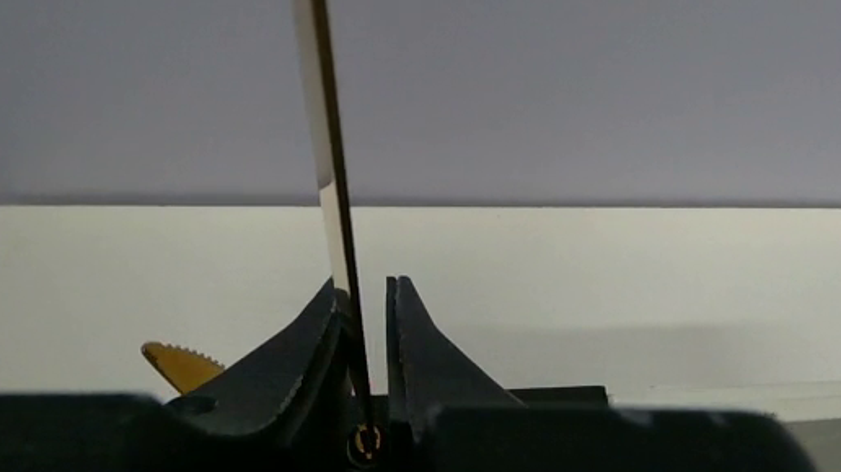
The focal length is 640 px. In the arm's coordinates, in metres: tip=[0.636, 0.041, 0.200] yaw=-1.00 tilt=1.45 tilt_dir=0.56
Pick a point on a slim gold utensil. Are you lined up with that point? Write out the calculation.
Slim gold utensil: pixel (318, 62)
Spot straight below the gripper: (359, 454)
Error right in the image ≈ -0.025 m
Error up in the image ≈ 0.133 m
Image right, in the arm's axes = (cos(yaw), sin(yaw)) = (cos(-1.00), sin(-1.00)) = (0.540, -0.841)
Image up, in the arm's axes = (-sin(yaw), cos(yaw)) = (0.841, 0.540)
Move = error right × image right + error up × image up = -0.025 × (0.540, -0.841) + 0.133 × (0.841, 0.540) = (0.098, 0.093) m
New position = tip + move = (0.636, 0.041) + (0.098, 0.093) = (0.734, 0.134) m
Length of the move = √(0.098² + 0.093²) = 0.135 m
Lined up (within 0.02 m)? 0.135 ≥ 0.02, so no
